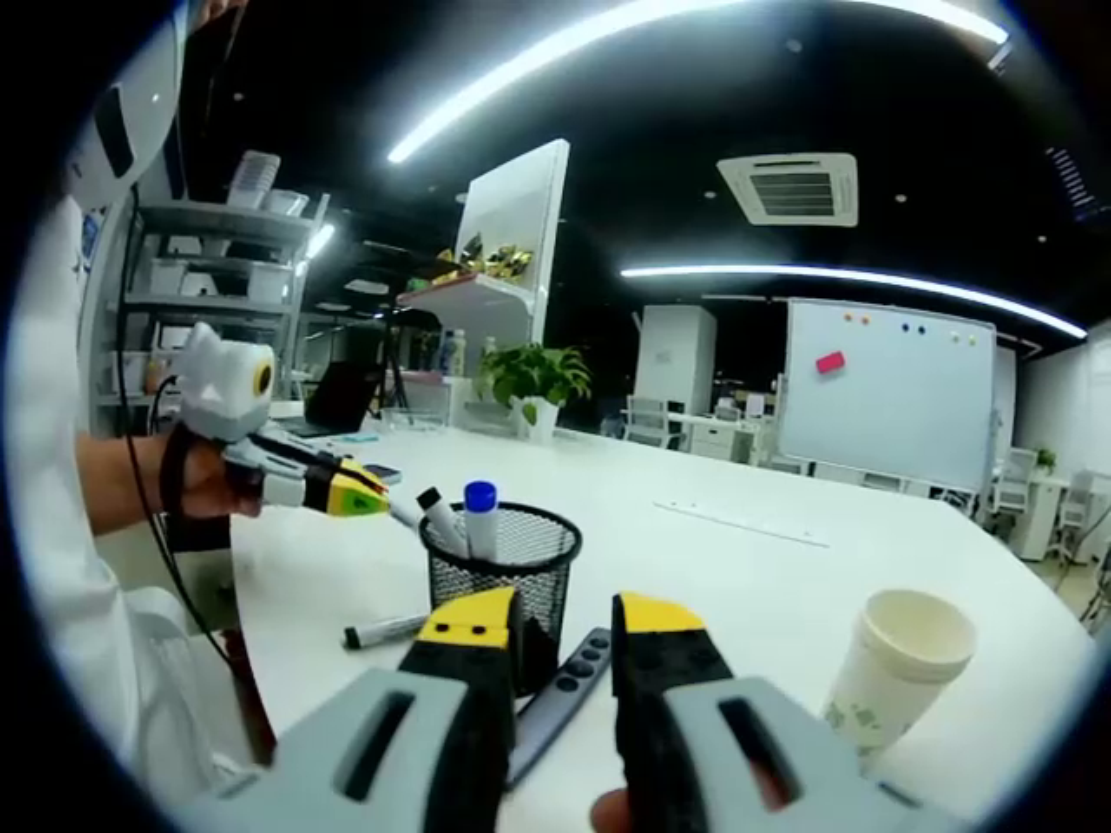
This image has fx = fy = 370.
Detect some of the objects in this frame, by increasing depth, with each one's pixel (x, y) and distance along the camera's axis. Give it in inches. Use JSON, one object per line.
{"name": "dark gray power strip", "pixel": [542, 721], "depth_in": 5.4}
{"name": "whiteboard marker", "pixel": [438, 514], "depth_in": 7.0}
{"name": "black mesh pen holder", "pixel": [537, 549], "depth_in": 8.7}
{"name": "black laptop", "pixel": [342, 396], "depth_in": 36.6}
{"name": "red whiteboard eraser", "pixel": [834, 361], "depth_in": 41.3}
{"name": "green potted plant", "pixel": [533, 380], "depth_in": 41.8}
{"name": "white office chair", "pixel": [648, 420], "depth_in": 144.0}

